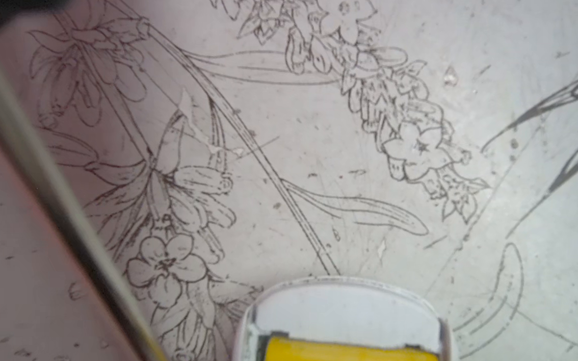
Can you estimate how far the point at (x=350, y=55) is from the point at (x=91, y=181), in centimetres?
The distance separating the point at (x=91, y=181) and the point at (x=350, y=55) is roughly 9.2 centimetres.
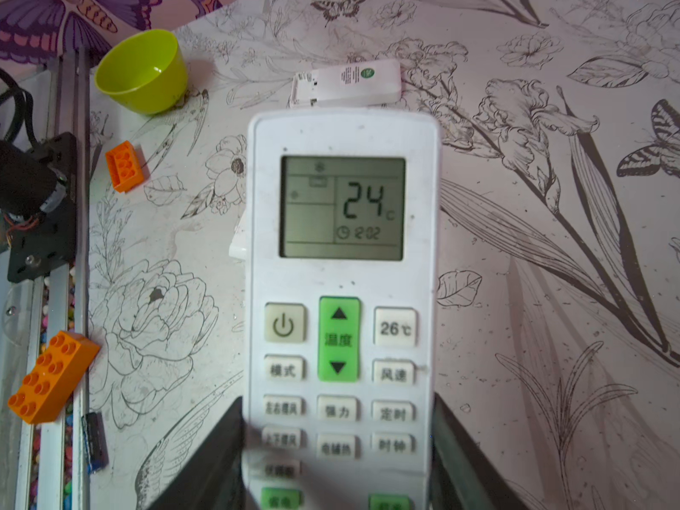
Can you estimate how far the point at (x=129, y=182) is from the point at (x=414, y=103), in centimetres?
The distance separating the point at (x=414, y=103) and the point at (x=129, y=182) is roughly 33.9 centimetres.
